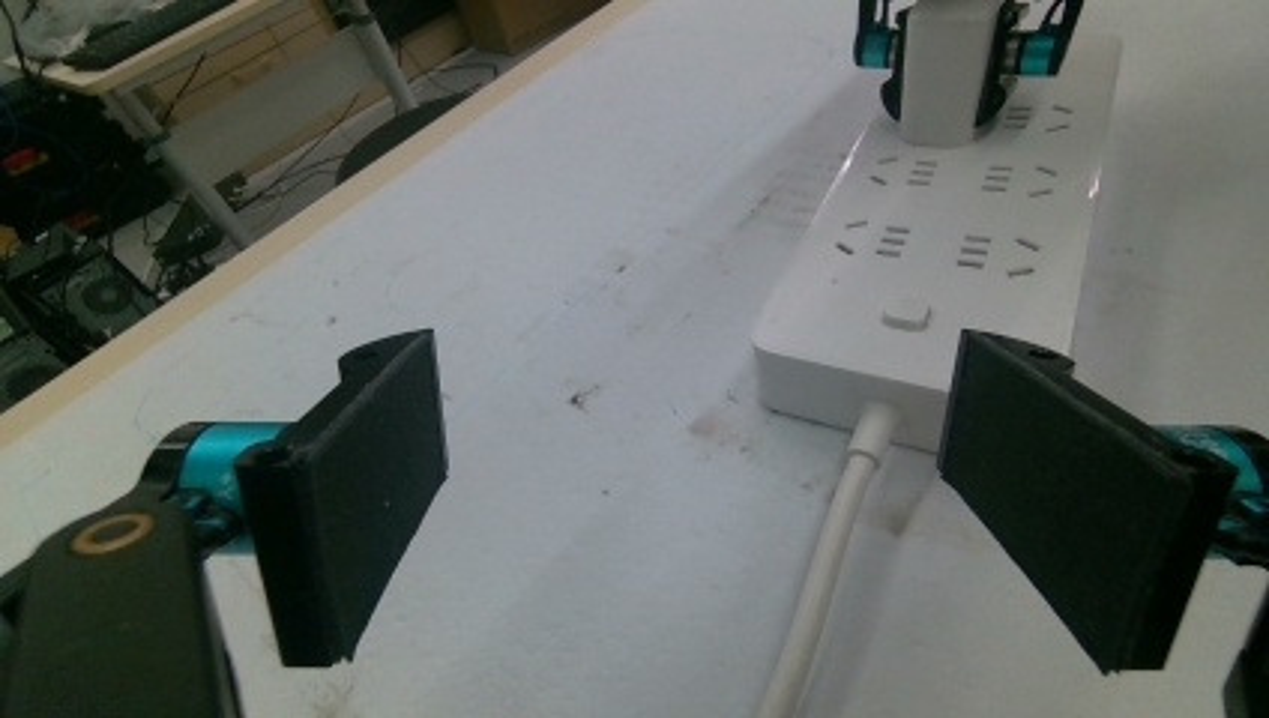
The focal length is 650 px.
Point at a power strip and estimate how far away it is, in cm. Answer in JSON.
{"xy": [944, 246], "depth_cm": 21.4}
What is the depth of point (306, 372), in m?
0.300
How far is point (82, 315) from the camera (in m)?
1.282
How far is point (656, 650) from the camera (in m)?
0.176
